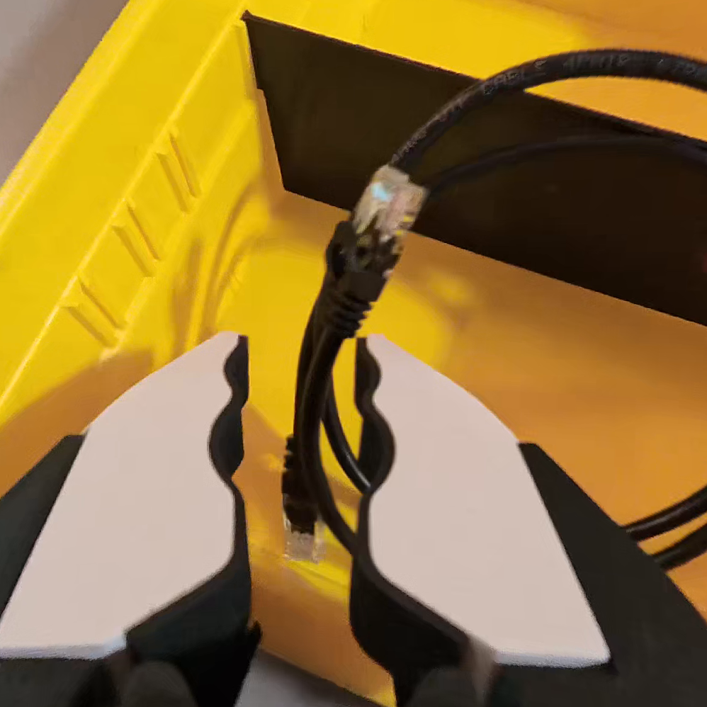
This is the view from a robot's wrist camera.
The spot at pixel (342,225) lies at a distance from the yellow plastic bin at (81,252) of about 6.3 cm.
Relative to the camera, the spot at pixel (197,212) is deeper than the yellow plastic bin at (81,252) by 4.2 cm.
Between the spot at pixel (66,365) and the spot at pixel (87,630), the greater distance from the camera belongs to the spot at pixel (66,365).
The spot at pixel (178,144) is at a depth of 15.2 cm.
